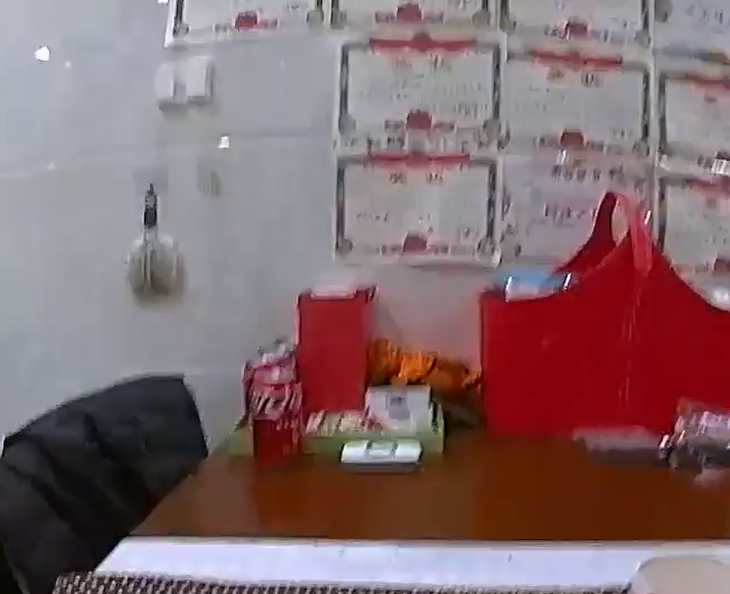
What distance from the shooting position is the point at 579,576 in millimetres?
526

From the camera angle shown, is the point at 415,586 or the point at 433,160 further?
the point at 433,160

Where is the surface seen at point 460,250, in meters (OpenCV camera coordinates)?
(0.158, -0.080, 1.157)

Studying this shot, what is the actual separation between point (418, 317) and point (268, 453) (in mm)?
418

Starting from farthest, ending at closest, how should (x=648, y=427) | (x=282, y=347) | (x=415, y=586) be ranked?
(x=282, y=347) → (x=648, y=427) → (x=415, y=586)

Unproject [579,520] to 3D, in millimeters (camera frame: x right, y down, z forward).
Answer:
(224, 228, 665)

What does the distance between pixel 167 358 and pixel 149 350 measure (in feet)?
0.12

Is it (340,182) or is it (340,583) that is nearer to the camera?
(340,583)

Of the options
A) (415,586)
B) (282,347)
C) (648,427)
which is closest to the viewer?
(415,586)

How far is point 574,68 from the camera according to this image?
111.9cm

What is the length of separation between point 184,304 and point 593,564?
86.6cm

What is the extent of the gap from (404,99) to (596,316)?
49.2cm

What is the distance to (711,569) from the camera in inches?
12.93

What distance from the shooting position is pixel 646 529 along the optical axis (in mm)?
629

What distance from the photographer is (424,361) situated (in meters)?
1.06

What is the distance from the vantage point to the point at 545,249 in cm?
114.6

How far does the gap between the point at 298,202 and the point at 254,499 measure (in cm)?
58.0

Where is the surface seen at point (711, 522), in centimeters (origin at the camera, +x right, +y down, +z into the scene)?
(37.0, 22.7, 63.8)

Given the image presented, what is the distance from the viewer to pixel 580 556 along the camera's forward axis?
56.3 cm

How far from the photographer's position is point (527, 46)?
3.685 ft

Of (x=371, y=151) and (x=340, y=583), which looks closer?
(x=340, y=583)

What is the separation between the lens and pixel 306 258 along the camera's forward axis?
117.9 cm

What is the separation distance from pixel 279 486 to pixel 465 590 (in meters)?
0.32
